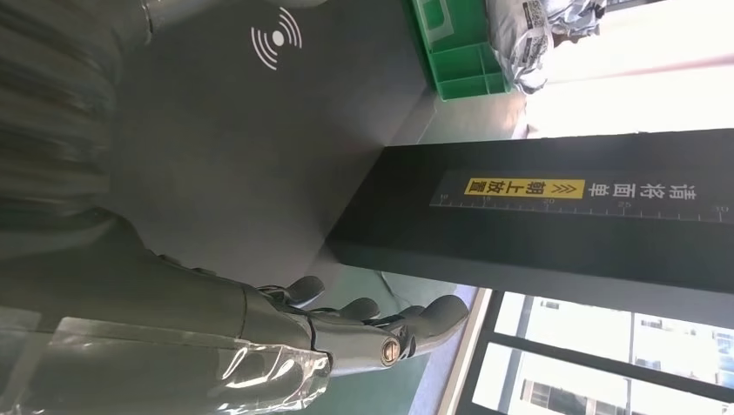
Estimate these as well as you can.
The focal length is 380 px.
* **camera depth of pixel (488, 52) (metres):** 0.479
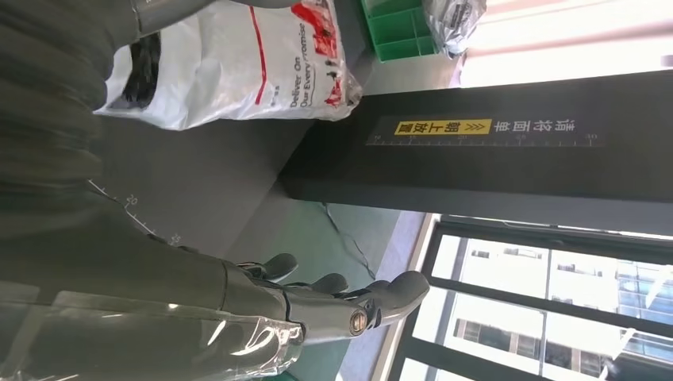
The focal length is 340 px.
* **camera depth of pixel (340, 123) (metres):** 0.369
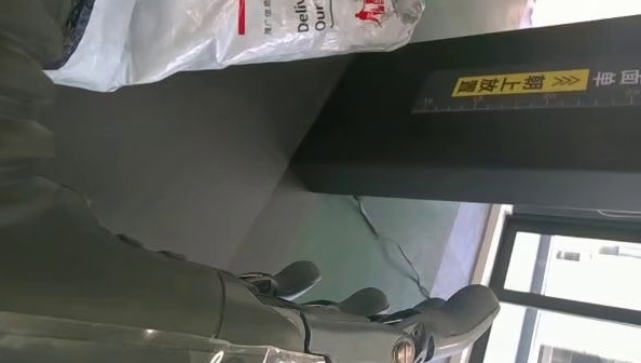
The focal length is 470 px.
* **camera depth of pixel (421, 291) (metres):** 0.588
